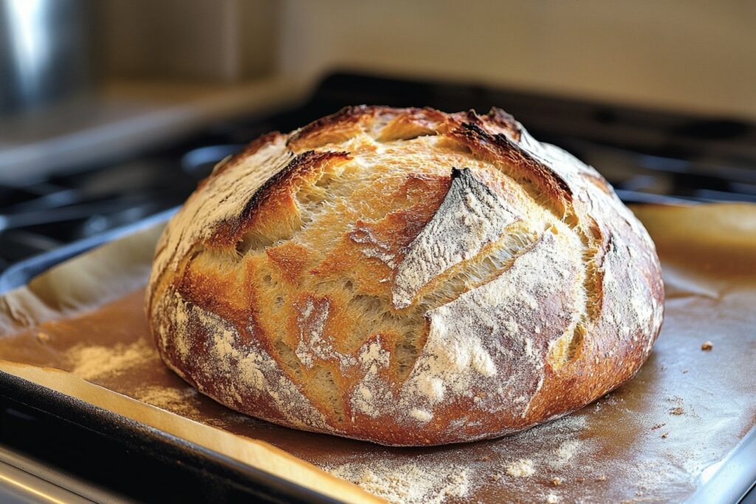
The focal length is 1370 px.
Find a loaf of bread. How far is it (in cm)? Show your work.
Location: (407, 280)
Opposite edges: (150, 280), (660, 283)
Size in pixels = sqrt((660 - 150)**2 + (283 - 280)**2) = 510 px
Physical size ~ 23.5 cm
Distance from the camera = focal length * physical size / size in pixels = 1370 * 23.5 / 510 = 63.1 cm
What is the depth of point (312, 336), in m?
0.62
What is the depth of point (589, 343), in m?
0.63
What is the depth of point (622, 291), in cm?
64.4
